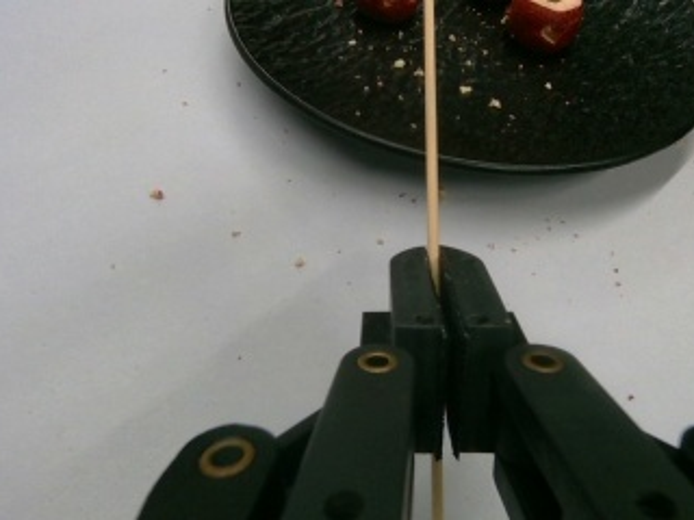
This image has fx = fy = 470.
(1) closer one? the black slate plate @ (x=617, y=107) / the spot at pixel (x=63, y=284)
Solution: the spot at pixel (x=63, y=284)
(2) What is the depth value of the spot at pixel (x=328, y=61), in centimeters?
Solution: 18.5 centimeters
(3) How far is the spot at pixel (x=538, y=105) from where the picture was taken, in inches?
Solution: 7.0 inches
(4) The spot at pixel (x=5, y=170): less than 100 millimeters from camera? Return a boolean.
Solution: false
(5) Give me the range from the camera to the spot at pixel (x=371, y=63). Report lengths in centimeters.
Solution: 18.9 centimeters
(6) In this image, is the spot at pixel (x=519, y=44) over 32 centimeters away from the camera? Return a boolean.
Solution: false
